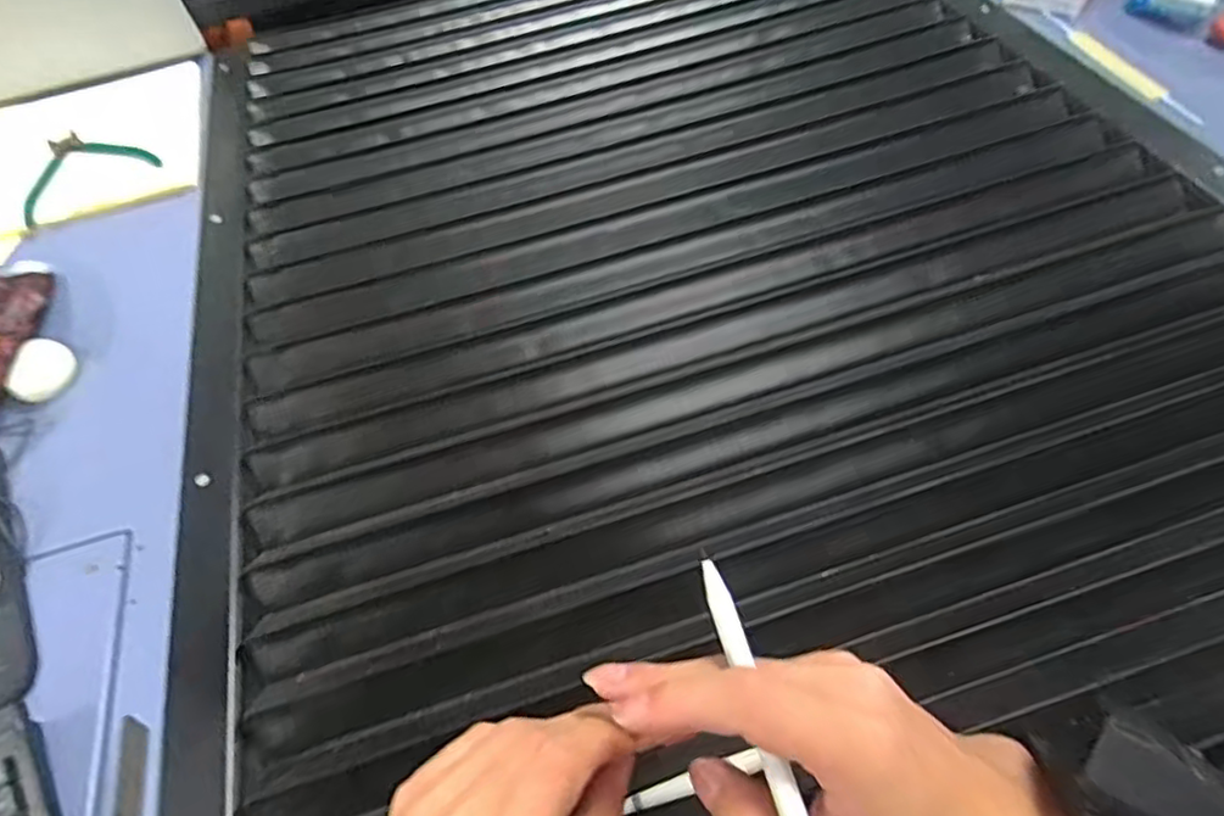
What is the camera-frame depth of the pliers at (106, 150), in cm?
68.6
